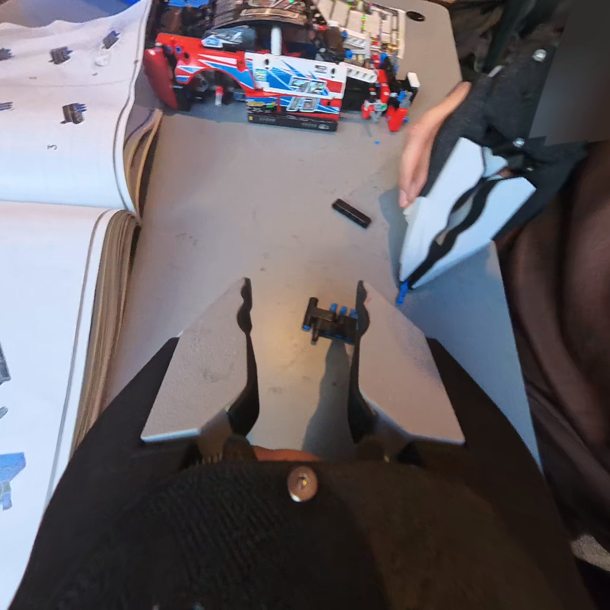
depth reading for pixel (289, 253): 21.5cm
pixel (289, 253) distance from pixel (225, 244): 5.3cm
distance from camera to pixel (19, 147): 17.0cm
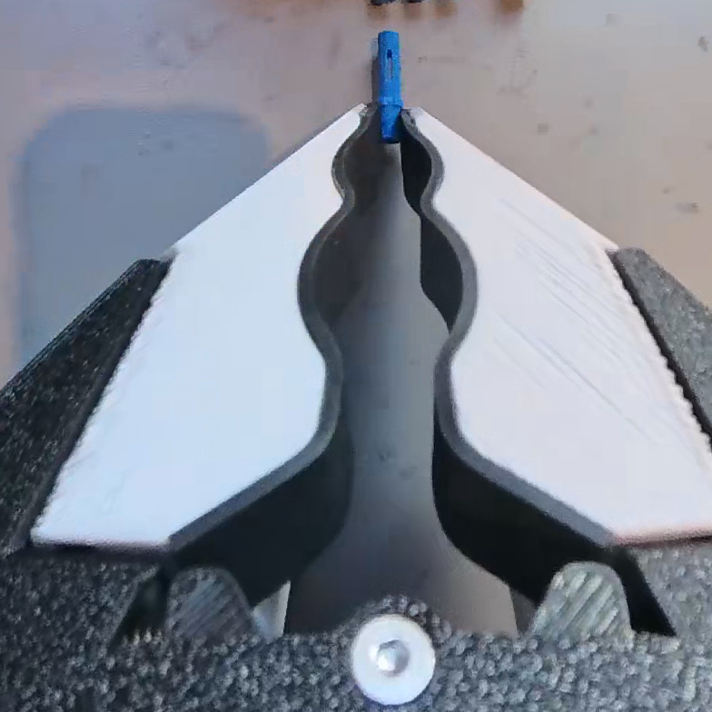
depth reading for pixel (458, 14): 15.2cm
pixel (96, 286) distance from pixel (27, 604): 8.5cm
distance from camera to pixel (439, 181): 10.9cm
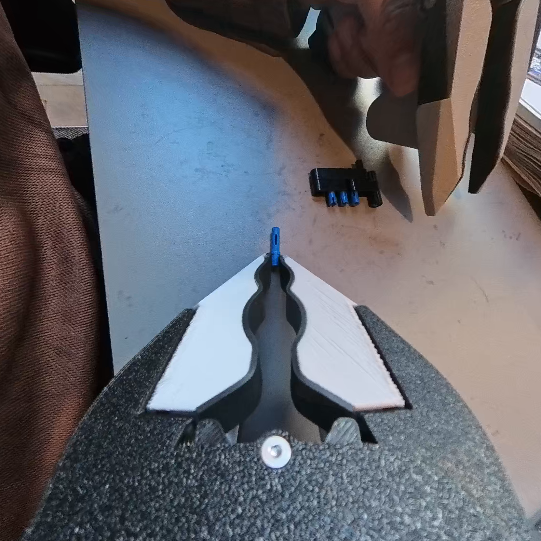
depth reading for pixel (382, 274): 16.7cm
pixel (211, 133) distance from pixel (196, 338): 14.3cm
distance from camera to pixel (101, 371): 12.9cm
